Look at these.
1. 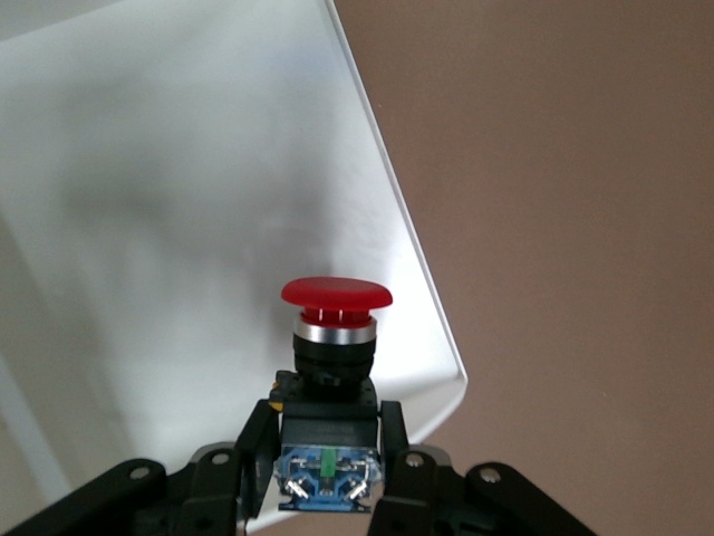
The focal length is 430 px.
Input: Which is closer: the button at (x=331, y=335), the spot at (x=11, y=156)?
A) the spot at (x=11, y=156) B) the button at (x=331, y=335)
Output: B
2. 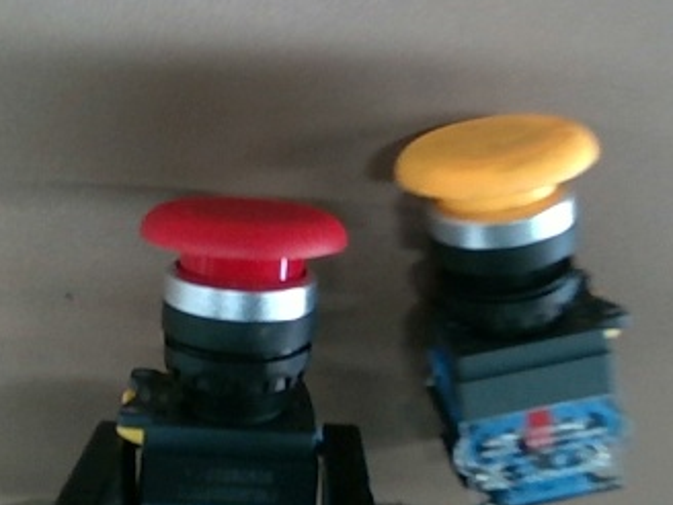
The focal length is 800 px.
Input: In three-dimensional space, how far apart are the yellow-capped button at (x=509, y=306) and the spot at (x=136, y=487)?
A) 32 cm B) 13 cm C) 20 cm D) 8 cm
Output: D
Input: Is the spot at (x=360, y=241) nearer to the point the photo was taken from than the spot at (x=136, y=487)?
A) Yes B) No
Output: B
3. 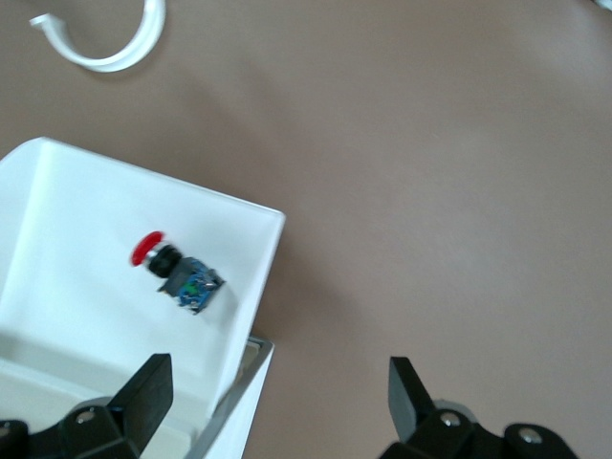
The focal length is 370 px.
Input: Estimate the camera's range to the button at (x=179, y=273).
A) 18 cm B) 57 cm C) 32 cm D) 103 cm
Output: C
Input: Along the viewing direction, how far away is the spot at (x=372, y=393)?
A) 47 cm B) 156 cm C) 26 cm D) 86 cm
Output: A
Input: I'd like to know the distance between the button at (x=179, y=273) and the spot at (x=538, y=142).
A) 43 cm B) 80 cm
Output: A
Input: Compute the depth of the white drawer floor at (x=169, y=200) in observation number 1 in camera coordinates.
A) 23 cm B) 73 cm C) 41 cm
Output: A
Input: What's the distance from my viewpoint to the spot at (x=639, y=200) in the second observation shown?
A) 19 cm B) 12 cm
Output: A
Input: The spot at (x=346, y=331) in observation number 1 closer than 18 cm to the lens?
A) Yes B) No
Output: A
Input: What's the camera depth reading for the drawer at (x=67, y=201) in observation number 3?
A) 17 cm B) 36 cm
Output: B
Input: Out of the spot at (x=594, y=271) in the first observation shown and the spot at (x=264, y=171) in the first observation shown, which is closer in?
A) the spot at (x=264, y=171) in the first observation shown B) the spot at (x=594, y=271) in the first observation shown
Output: A
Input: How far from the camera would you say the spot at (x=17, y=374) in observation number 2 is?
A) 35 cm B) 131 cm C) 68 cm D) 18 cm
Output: D
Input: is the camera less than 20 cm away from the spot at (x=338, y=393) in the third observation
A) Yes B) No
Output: B
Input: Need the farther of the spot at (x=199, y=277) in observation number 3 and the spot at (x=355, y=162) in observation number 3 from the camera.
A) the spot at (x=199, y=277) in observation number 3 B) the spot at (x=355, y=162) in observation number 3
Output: B
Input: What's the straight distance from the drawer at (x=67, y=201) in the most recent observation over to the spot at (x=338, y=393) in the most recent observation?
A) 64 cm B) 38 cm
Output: B
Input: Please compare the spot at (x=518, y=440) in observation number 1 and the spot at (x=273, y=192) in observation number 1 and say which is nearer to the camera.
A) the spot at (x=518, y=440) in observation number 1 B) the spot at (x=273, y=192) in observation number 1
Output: B
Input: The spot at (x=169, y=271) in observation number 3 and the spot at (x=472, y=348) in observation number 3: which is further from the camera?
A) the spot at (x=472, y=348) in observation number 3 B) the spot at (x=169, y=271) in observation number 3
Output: A
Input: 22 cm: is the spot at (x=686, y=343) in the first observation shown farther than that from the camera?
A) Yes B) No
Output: A
